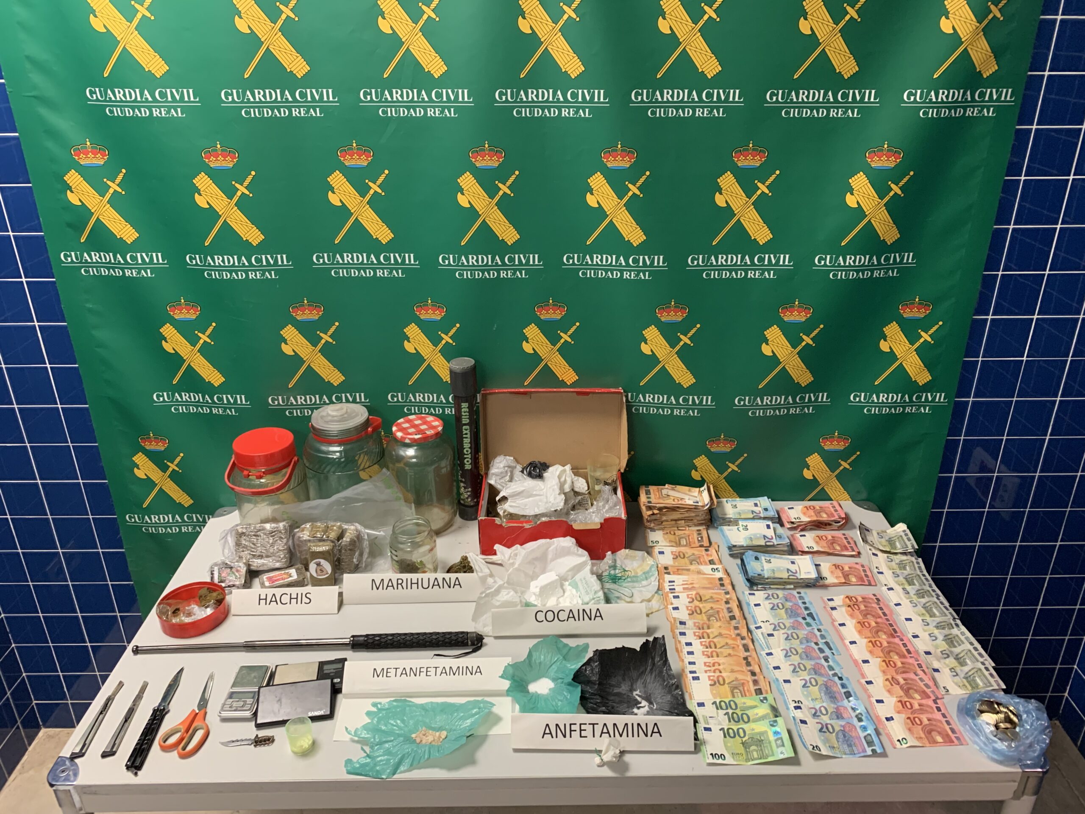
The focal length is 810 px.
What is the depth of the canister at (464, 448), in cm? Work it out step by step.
Edges: (461, 357), (473, 520)
Actual size: about 38.0 cm
Apparent size = sqrt((473 - 461)^2 + (520 - 357)^2) = 163 px
Distance = focal length * actual size / apparent size = 810 * 38.0 / 163 = 188.8 cm
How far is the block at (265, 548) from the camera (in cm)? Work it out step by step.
Edges: (230, 545), (291, 545)
Actual size: about 13.3 cm
Apparent size = 291 - 230 = 61 px
Distance = focal length * actual size / apparent size = 810 * 13.3 / 61 = 176.6 cm
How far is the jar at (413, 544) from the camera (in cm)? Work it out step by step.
Edges: (413, 516), (413, 573)
Actual size: about 12.4 cm
Apparent size = 573 - 516 = 57 px
Distance = focal length * actual size / apparent size = 810 * 12.4 / 57 = 176.2 cm
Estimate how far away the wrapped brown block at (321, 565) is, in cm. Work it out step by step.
Edges: (321, 538), (321, 586)
Actual size: about 10.3 cm
Apparent size = 586 - 538 = 48 px
Distance = focal length * actual size / apparent size = 810 * 10.3 / 48 = 173.8 cm
